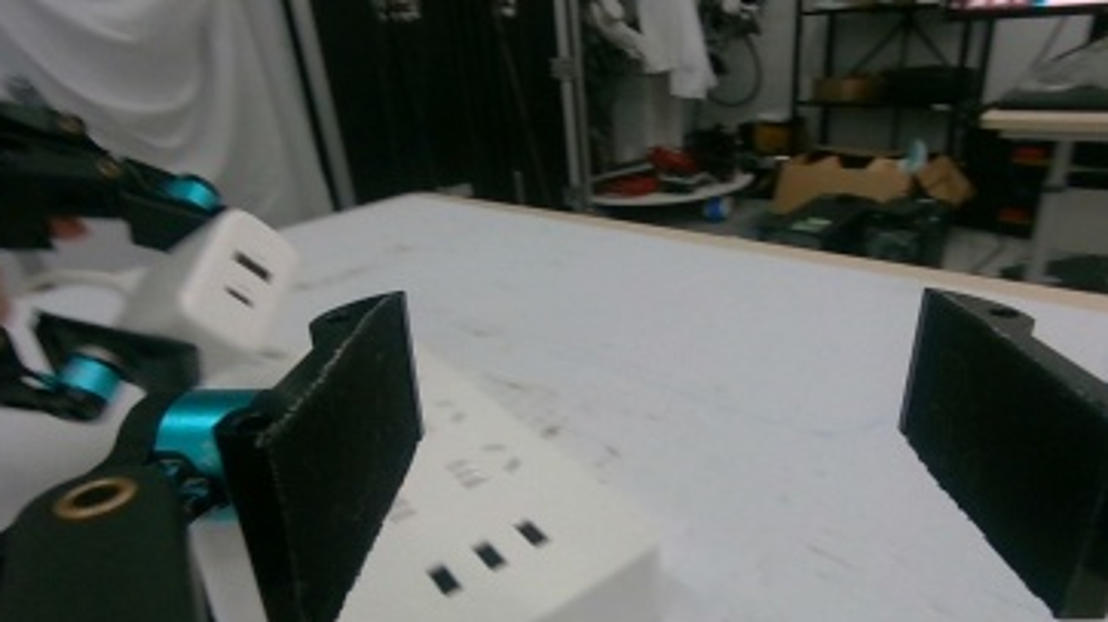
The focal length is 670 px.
object width the charger = 0.041 meters
dist the charger at (x=206, y=298) to the power strip at (x=506, y=589) = 0.121 meters
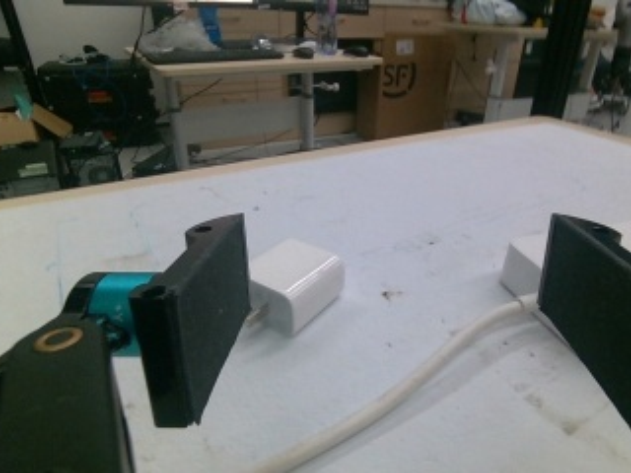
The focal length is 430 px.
object width the white plug adapter at (x=296, y=272) = 0.050 meters
